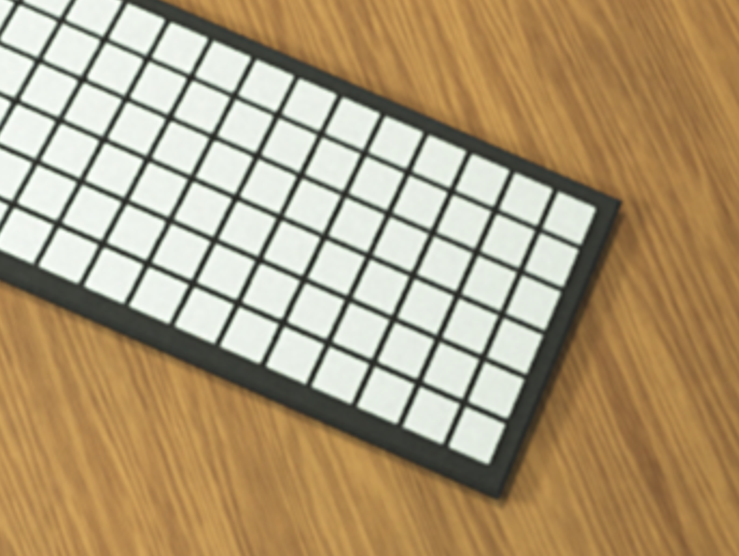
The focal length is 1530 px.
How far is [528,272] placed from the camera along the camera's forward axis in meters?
0.603

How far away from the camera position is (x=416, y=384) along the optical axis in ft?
1.940

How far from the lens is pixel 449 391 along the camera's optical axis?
0.588m

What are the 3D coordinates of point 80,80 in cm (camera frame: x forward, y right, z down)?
(61.7, -11.5, -7.9)

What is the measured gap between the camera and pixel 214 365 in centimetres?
59.1

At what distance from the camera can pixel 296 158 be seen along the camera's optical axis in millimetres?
609

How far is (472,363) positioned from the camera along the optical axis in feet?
1.939

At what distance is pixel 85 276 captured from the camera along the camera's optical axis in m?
0.598

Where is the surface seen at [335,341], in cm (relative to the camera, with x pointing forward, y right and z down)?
(59.2, -1.3, 2.4)

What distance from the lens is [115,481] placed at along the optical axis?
23.37 inches

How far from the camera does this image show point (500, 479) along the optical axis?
58.3 centimetres

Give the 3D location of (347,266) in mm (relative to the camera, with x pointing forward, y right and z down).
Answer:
(599, -8, -5)
